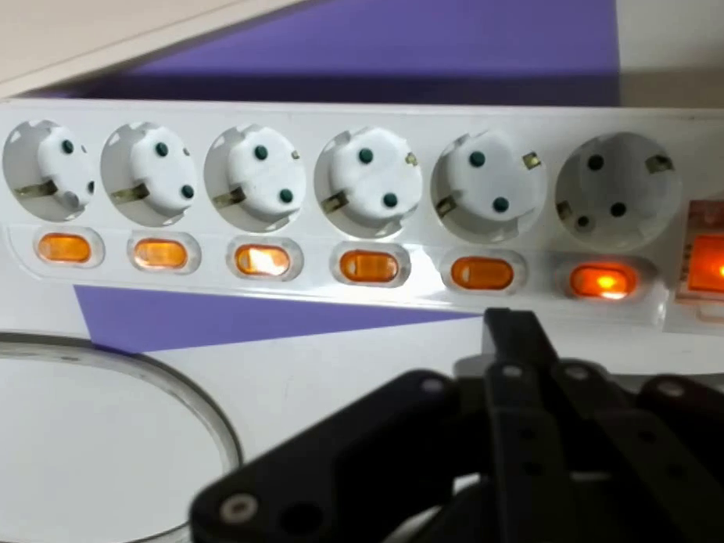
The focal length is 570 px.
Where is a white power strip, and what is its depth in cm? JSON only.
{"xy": [529, 204], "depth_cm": 20.2}
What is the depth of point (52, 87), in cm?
22.7
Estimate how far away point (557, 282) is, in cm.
20.0
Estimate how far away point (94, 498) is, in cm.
31.6
